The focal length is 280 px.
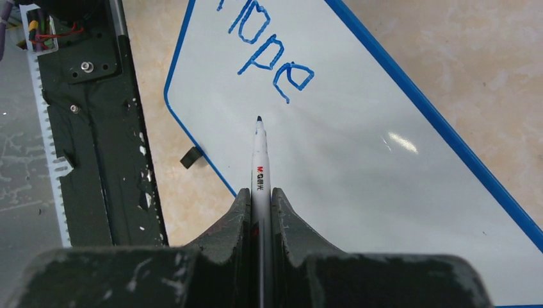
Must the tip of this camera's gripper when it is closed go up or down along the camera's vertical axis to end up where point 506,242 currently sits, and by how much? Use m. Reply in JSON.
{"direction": "down", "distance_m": 0.027}

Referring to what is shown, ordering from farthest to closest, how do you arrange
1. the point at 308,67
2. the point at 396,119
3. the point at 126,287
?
the point at 308,67
the point at 396,119
the point at 126,287

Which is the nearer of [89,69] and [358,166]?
[358,166]

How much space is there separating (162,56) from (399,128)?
29.7 cm

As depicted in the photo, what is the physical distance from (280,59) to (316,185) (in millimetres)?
99

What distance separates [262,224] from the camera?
114mm

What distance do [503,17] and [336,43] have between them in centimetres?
28.5

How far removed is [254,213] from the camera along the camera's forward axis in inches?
4.07

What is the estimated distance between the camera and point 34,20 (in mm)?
346

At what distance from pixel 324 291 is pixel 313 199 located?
202 mm

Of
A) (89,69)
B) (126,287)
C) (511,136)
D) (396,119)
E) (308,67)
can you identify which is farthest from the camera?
(89,69)

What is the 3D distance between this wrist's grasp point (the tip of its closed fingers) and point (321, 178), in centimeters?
7.7

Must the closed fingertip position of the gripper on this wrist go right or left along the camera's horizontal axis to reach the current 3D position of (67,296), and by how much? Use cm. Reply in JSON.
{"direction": "left", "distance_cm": 1.9}

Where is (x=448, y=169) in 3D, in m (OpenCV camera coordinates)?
(0.097, 0.007, 0.150)

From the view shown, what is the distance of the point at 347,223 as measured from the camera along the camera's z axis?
0.717ft

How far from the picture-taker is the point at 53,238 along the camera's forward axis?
340 mm

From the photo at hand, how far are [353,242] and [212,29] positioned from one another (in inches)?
8.13

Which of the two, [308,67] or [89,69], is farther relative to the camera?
[89,69]

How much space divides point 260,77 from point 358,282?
19.1 centimetres

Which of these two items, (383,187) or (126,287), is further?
(383,187)

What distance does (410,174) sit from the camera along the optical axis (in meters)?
0.17

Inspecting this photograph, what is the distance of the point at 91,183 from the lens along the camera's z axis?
337 millimetres

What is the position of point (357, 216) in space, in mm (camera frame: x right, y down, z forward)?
(65, 46, 209)

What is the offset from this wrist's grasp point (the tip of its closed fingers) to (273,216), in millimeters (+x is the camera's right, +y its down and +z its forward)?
(5, 3, -42)

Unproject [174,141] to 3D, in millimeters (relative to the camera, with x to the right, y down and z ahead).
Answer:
(-118, -18, 336)

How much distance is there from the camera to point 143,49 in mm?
342

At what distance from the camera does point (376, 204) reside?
0.19 meters
